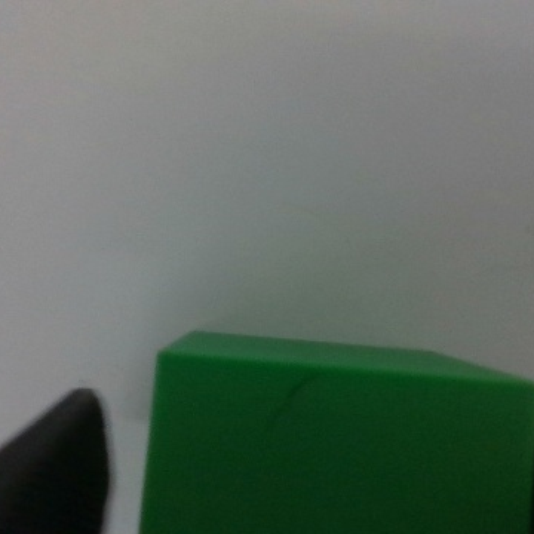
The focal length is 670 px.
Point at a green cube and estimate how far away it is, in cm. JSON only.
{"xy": [321, 438], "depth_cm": 9.0}
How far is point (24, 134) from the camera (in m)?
0.131
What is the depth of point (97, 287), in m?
0.131
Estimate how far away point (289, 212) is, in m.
0.133
